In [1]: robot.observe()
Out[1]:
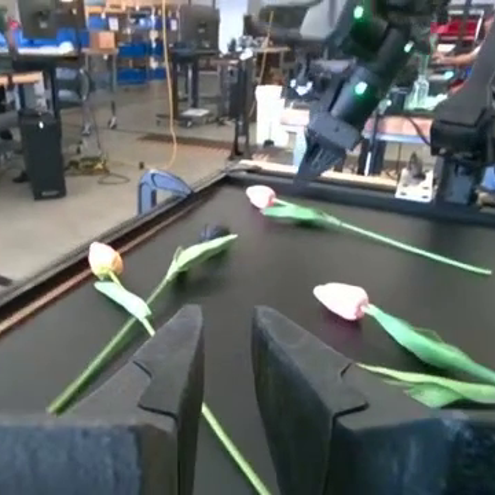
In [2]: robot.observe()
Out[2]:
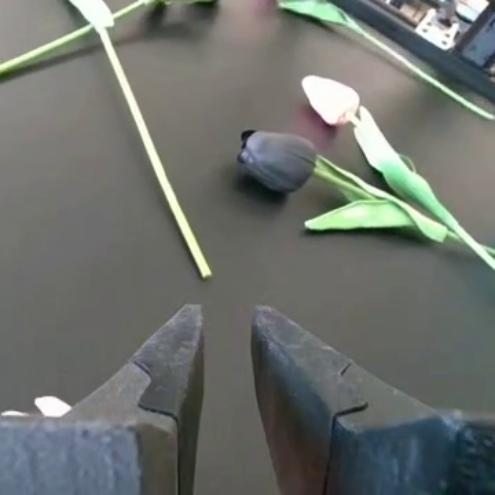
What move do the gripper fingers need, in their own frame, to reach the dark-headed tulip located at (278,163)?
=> 38 mm right, then 16 mm up, then 157 mm forward
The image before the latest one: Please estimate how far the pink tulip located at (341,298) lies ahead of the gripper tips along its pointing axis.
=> approx. 268 mm
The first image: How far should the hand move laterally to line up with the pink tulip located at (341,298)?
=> 125 mm right
